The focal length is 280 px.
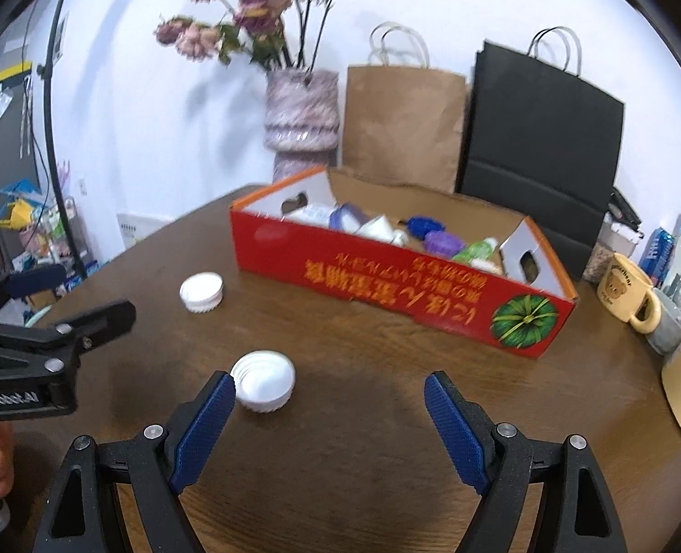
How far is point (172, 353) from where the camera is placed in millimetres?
185

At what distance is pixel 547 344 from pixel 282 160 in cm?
45.7

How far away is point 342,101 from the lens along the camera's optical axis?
17.53 inches

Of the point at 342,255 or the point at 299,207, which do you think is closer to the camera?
the point at 342,255

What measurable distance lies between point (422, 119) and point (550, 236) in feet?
0.876

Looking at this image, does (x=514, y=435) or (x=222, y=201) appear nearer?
(x=514, y=435)

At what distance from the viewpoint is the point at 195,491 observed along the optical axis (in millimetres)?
104

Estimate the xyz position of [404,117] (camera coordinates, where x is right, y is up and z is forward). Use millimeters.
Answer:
(104, 256, 389)

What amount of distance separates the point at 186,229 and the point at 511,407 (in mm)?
450

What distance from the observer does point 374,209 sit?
1.419ft

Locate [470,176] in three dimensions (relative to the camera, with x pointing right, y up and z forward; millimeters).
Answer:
(188, 146, 357)

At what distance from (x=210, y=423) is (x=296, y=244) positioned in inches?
7.12

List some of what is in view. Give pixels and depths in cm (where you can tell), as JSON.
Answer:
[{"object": "red cardboard box", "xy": [380, 279], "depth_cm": 22.8}, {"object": "yellow bear mug", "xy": [627, 297]}]

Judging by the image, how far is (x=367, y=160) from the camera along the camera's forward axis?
0.449 meters

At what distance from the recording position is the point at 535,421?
0.500 feet

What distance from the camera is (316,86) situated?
364 millimetres

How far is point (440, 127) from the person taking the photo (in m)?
0.375

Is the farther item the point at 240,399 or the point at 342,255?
the point at 342,255
